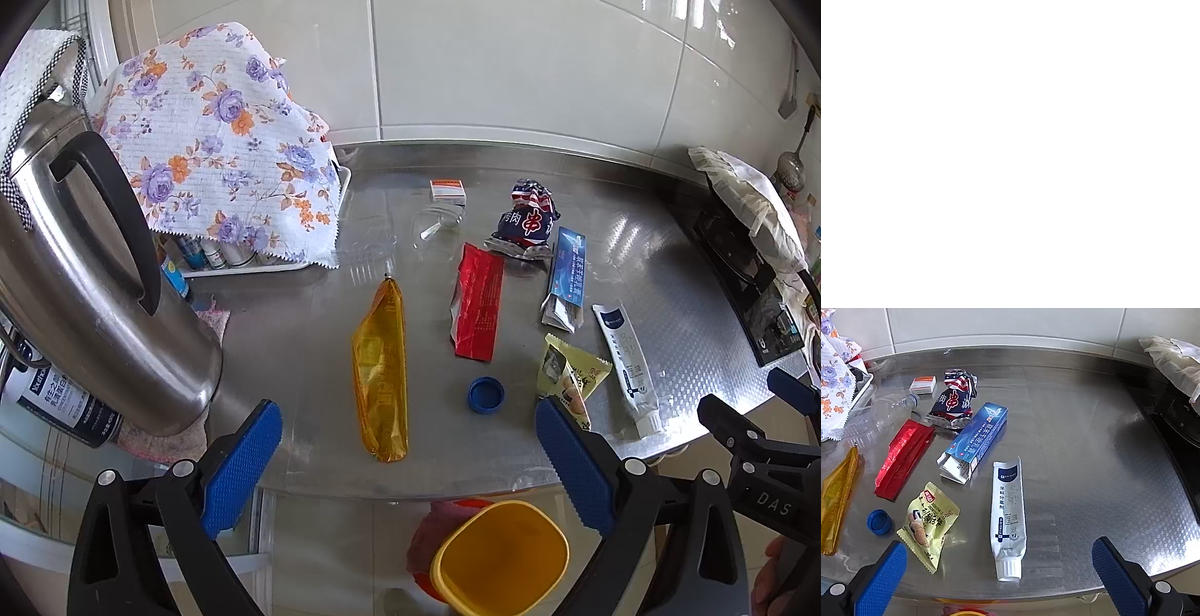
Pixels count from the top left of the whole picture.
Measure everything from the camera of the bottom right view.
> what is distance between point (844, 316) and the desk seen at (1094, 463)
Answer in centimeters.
66.0 cm.
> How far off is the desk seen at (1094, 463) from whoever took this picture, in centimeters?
33.8 cm.
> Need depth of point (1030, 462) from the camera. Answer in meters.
0.329 m.
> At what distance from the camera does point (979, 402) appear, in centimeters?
42.3 cm.
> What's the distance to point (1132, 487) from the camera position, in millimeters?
312 mm.
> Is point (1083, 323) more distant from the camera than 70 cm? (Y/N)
N.
